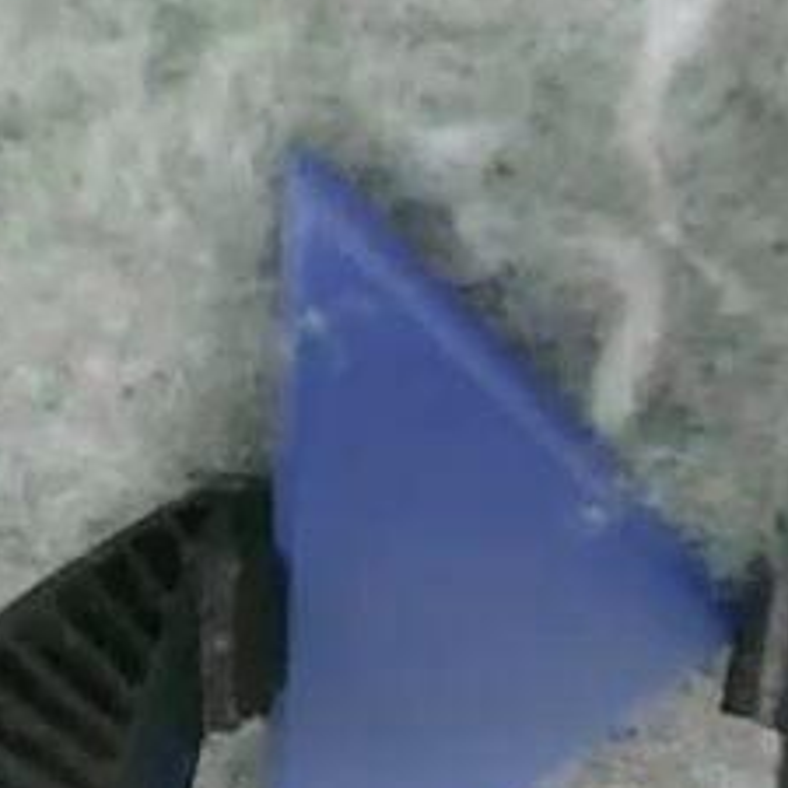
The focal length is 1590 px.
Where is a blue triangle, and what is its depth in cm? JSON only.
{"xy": [488, 593], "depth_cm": 11.3}
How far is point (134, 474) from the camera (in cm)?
11.6
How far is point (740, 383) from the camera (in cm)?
11.5
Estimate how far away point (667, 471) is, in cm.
11.6
